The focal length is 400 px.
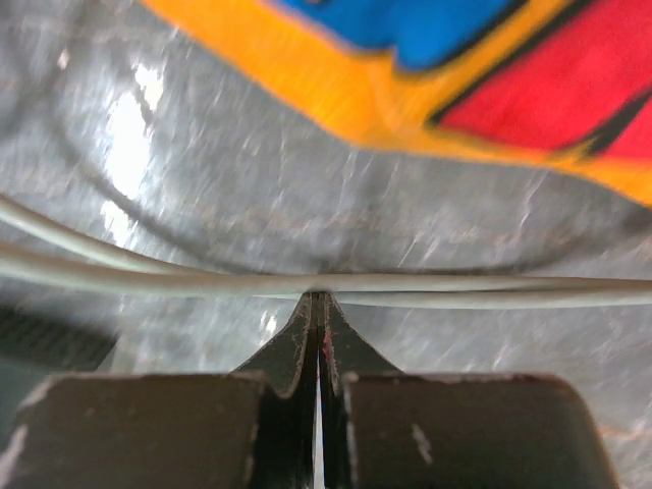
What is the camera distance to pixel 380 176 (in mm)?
143

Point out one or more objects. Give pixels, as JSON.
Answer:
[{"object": "grey cable", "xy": [458, 285]}]

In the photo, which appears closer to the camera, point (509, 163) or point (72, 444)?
point (72, 444)

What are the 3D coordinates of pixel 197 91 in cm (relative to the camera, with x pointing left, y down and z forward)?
(4.2, -5.0, 13.0)

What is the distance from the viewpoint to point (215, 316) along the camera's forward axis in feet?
0.521

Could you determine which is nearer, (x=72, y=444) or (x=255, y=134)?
(x=72, y=444)

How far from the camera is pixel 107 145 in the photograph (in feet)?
0.440

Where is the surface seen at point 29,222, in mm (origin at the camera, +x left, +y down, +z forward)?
(103, -8, 137)

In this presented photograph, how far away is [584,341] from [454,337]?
5.9cm

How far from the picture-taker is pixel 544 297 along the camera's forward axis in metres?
0.156

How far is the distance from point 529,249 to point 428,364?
6.4 cm

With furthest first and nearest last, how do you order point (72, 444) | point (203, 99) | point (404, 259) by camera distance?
point (404, 259), point (203, 99), point (72, 444)

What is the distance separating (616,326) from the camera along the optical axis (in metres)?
0.171

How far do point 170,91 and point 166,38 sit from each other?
16mm

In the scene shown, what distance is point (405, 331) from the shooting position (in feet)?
0.544

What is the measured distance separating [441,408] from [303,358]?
57 mm

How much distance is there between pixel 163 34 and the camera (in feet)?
0.405

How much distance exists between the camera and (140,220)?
0.144 metres
